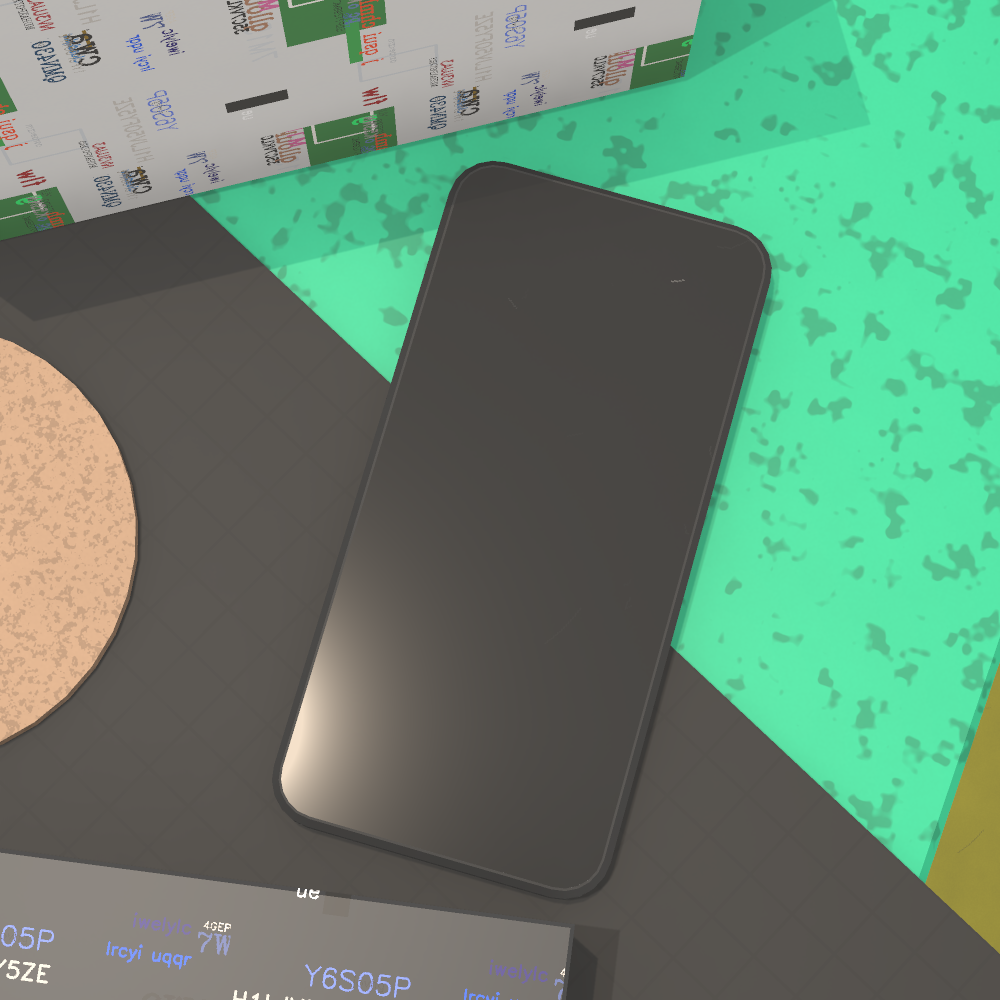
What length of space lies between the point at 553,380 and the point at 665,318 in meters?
0.03

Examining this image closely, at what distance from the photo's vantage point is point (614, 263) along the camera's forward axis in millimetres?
518

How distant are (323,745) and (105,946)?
6.5cm

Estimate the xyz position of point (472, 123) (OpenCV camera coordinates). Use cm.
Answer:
(-0.6, -8.3, 52.9)

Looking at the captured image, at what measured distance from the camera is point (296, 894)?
18.01 inches

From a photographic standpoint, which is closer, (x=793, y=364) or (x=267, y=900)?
(x=267, y=900)

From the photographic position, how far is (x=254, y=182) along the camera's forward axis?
1.746 ft

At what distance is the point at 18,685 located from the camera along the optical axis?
1.647 ft

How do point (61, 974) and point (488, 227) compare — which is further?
point (488, 227)

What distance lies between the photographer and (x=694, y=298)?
516mm

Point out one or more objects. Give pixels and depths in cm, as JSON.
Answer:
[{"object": "phone", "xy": [524, 531], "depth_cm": 50.6}]

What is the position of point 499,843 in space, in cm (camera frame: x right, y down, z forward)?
(0.0, 7.0, 49.2)

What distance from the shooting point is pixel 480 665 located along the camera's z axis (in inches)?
19.67

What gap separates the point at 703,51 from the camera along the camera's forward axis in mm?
539

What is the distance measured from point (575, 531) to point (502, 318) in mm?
49

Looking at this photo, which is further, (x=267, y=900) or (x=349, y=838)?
(x=349, y=838)

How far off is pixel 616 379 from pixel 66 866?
0.15 metres

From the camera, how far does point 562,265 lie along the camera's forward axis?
0.52m
